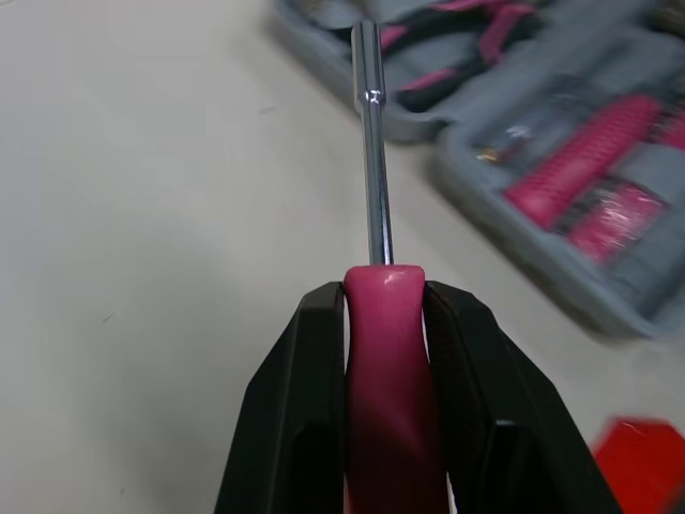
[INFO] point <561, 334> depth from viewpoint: 16 cm
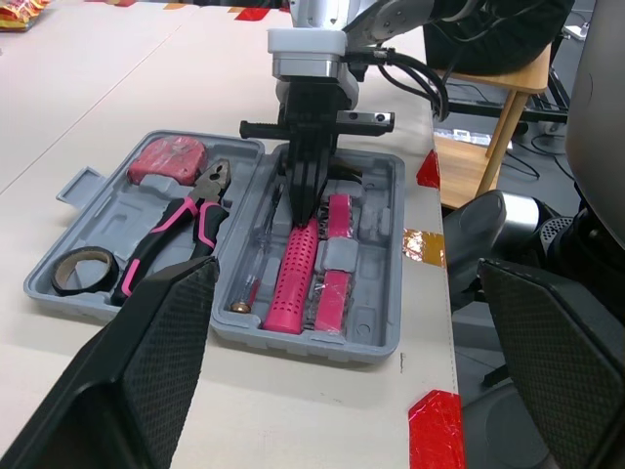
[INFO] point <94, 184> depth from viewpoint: 32 cm
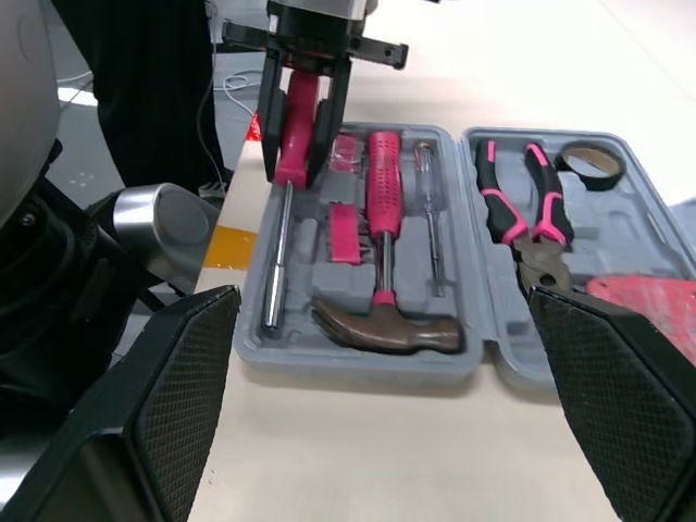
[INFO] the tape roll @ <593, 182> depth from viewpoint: 28 cm
